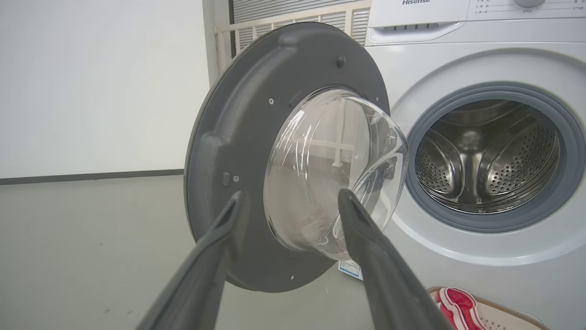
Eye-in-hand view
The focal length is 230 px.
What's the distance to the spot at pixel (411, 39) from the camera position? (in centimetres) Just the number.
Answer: 47.0
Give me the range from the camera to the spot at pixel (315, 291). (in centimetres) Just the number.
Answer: 70.2
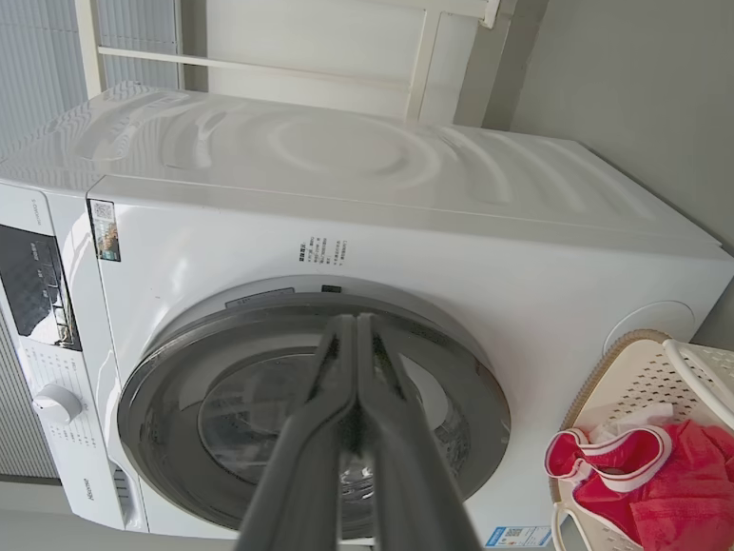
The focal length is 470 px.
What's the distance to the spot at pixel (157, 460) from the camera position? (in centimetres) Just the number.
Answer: 56.5
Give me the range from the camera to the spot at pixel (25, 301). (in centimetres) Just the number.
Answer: 45.8
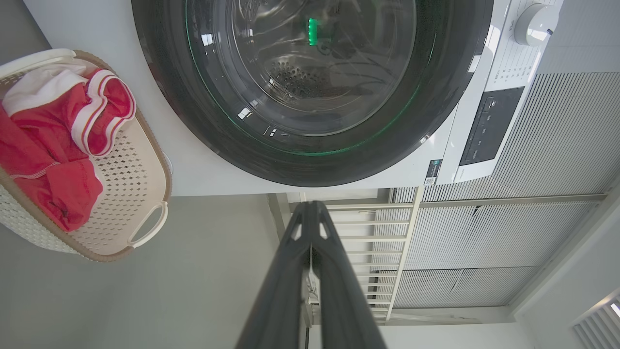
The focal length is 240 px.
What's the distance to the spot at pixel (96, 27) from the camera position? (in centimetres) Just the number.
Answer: 35.8
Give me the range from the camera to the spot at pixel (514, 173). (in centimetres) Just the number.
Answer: 154.0
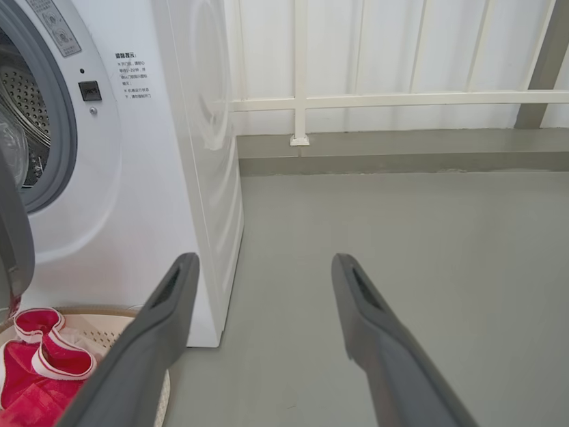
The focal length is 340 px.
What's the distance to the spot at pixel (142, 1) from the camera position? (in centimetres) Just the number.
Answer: 29.9
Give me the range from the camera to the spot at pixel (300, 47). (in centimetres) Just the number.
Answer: 104.3
